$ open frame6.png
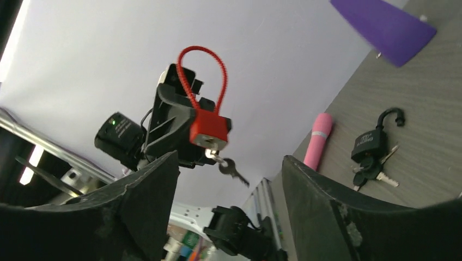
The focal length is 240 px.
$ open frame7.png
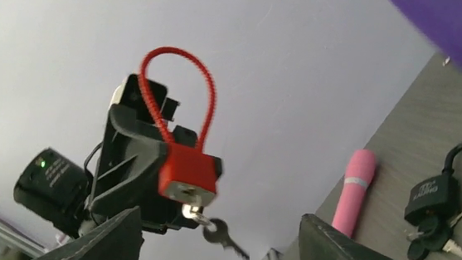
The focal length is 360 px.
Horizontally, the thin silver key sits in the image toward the right.
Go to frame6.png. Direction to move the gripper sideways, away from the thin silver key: left.
